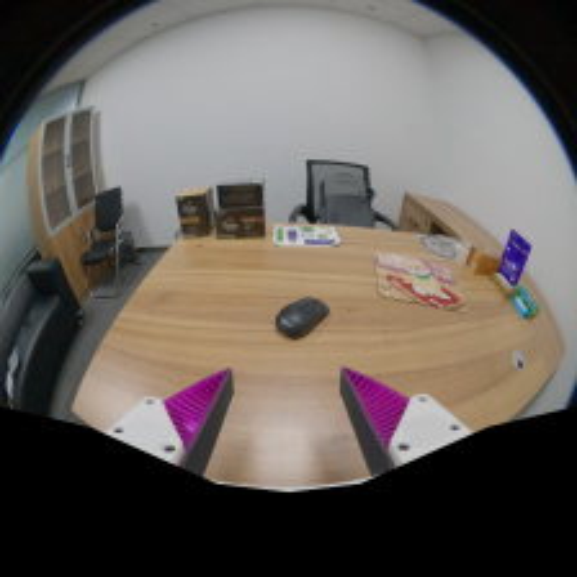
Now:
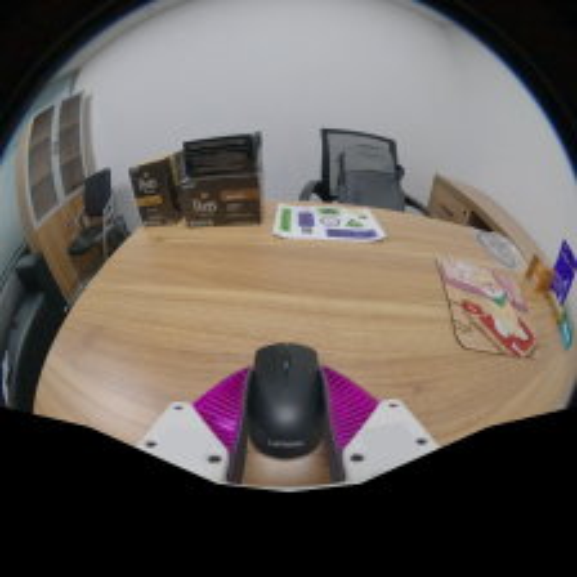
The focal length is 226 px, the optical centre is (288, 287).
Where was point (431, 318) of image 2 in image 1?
[362, 282]
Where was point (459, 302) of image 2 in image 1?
[384, 275]
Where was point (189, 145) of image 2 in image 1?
[221, 187]
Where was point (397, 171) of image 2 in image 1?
[369, 193]
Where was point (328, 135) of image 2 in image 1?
[312, 165]
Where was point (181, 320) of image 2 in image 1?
[226, 284]
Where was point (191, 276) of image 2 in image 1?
[228, 265]
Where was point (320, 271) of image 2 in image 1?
[299, 261]
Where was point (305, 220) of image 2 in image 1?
[292, 234]
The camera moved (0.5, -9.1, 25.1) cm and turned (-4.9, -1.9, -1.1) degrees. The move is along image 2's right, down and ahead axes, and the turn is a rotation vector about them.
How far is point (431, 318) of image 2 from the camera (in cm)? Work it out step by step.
Match in image 1: (362, 282)
Lens distortion: too large to triangulate
Estimated depth ≈ 24.6 cm
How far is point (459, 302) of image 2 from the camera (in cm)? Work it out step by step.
Match in image 1: (384, 275)
Lens distortion: too large to triangulate
Estimated depth ≈ 25.9 cm
